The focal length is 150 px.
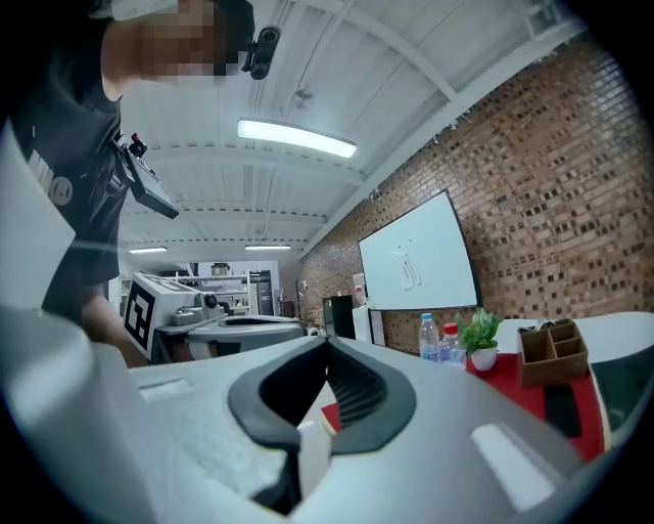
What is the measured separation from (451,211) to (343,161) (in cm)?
175.3

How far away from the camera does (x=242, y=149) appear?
158.4 cm

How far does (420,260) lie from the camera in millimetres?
1251

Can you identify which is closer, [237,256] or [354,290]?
[354,290]

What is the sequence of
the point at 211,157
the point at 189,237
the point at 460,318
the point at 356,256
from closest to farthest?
the point at 460,318 → the point at 211,157 → the point at 356,256 → the point at 189,237

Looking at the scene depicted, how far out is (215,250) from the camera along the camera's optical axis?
4280mm

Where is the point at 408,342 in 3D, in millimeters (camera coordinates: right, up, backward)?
(1001, -1024, -1653)

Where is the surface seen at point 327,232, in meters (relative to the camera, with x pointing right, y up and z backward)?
(0.000, 0.641, -3.627)

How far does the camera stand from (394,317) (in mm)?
1875

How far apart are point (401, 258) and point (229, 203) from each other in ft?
10.024

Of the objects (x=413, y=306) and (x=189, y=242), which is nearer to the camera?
(x=413, y=306)

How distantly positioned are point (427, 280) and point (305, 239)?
4.255 meters

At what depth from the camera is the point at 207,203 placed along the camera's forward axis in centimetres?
240.2

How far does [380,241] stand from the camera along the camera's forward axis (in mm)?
1694

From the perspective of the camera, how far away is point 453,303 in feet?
3.213

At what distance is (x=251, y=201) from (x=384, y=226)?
97.50 inches

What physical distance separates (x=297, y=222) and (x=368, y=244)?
210.9 cm

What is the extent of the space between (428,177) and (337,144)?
1.044 meters

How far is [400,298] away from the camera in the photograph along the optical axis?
1.450 m

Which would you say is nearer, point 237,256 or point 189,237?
point 189,237

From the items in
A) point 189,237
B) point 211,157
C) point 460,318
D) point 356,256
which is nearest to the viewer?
point 460,318

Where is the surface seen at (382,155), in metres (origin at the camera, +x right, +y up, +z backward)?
(0.849, 1.612, -2.036)

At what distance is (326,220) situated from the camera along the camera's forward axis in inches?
147.83
